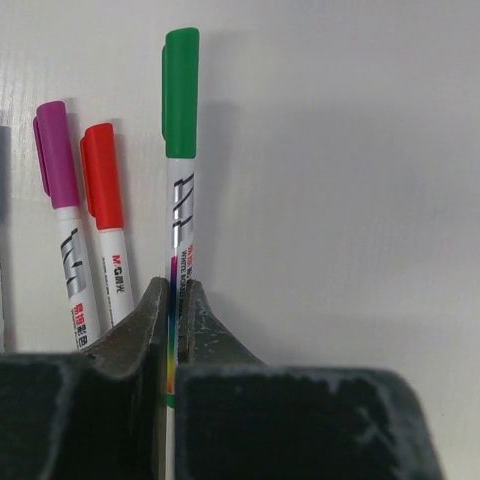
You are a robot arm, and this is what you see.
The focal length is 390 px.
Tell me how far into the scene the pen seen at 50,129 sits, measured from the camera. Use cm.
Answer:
The depth is 15.2 centimeters.
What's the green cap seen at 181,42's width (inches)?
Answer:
About 0.5 inches across.
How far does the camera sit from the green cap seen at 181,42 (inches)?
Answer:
4.9 inches.
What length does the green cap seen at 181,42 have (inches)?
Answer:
1.6 inches or so.
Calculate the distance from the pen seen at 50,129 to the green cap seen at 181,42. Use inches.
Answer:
Roughly 2.5 inches in a straight line.
